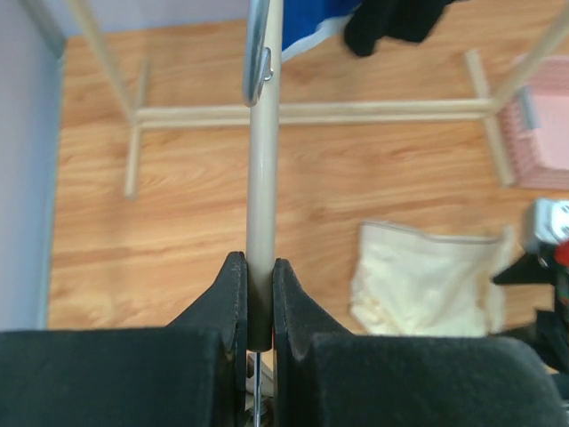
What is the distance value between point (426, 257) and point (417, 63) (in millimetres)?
378

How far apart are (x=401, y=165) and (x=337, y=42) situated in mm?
279

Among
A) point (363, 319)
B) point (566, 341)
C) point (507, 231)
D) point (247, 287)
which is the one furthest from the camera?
point (507, 231)

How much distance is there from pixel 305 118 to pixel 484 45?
39.3 centimetres

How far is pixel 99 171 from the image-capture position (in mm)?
608

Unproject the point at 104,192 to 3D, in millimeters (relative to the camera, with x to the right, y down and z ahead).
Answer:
(-286, -33, 595)

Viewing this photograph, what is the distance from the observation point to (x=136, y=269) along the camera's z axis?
55.0cm

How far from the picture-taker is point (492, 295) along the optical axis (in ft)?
1.780

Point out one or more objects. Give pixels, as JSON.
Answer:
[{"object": "bare hanger", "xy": [264, 177]}]

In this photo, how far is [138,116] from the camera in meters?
0.613

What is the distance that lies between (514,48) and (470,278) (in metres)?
0.480

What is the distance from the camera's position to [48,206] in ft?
1.918

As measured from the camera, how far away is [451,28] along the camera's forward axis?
2.494 ft

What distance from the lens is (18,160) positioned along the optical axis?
55.2 cm

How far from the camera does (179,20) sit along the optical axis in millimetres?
730

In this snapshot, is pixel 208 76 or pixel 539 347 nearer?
pixel 539 347

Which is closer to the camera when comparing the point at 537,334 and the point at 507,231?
the point at 537,334

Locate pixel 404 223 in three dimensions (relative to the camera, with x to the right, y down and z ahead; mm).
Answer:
(182, 16, 597)
